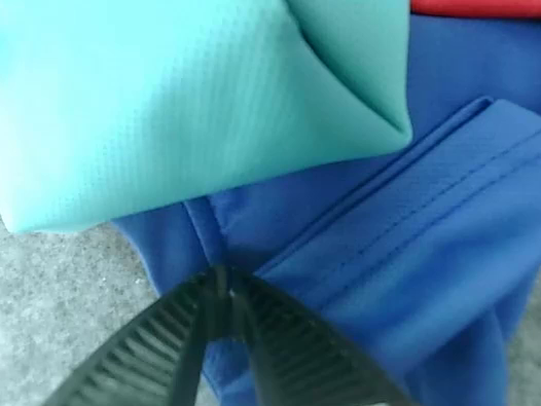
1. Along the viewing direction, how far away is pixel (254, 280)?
11.7 centimeters
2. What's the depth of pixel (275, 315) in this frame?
10.5 centimeters
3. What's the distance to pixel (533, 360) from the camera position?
14.8 centimeters
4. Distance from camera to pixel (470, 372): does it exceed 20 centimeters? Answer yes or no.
no
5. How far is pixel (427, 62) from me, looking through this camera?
12.4 centimeters
